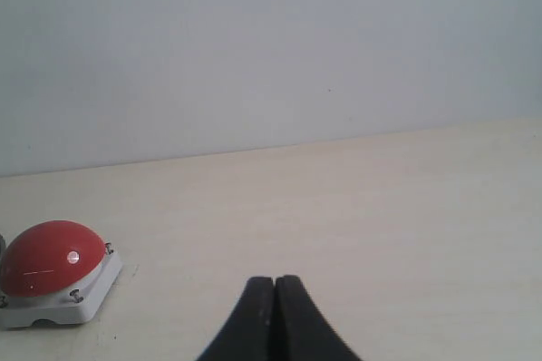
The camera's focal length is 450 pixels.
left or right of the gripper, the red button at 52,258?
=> left
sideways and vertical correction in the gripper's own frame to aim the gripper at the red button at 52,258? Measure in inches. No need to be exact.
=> 7 left, then 5 down
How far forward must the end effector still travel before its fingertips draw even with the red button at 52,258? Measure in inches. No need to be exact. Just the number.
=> 10
